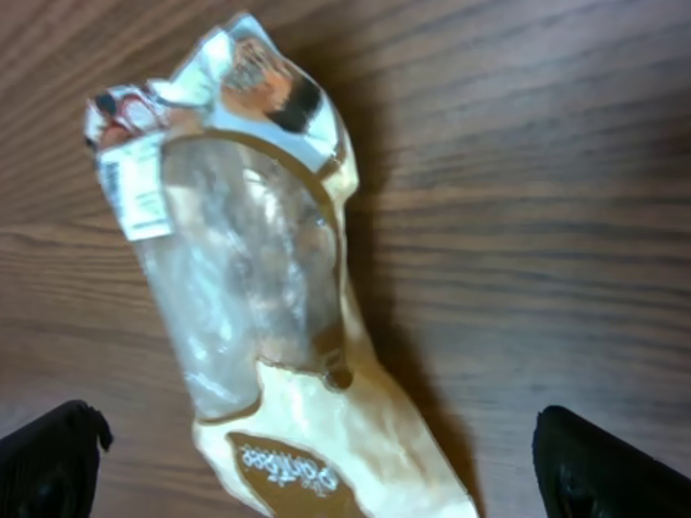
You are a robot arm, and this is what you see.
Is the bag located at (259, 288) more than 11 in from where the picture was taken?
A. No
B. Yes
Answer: A
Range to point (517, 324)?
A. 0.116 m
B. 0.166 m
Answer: B
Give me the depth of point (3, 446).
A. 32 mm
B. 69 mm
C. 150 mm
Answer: B
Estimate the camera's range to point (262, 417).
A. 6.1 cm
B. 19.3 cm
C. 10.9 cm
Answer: B
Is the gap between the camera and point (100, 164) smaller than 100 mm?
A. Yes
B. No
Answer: B
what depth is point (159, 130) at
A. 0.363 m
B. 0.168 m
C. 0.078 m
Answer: B
